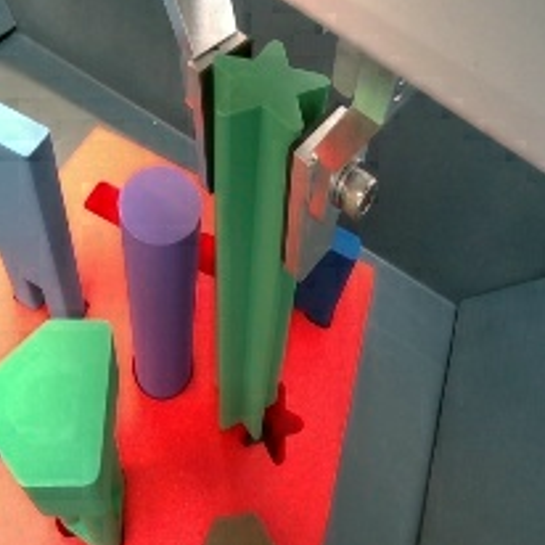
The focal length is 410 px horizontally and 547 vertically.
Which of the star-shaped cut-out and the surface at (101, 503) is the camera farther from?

the star-shaped cut-out

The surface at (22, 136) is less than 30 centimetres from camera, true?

yes

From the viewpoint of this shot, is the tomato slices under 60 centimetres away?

no tomato slices in this image

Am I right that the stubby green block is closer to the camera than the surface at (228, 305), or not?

yes

